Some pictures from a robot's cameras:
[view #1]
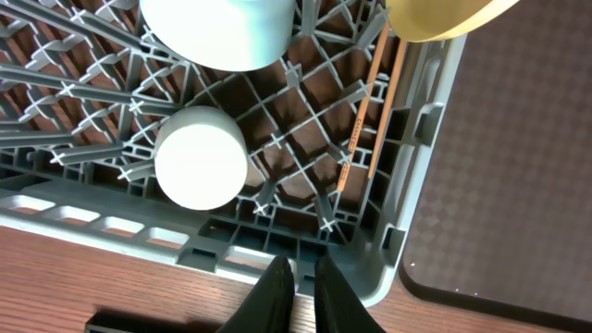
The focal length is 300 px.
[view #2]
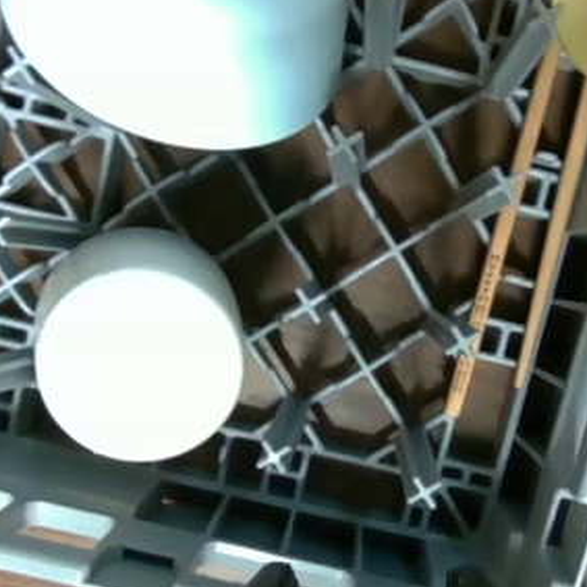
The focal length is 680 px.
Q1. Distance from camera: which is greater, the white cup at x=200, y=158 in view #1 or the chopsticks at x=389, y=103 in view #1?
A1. the chopsticks

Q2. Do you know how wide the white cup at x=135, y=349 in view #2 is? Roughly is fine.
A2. around 6 cm

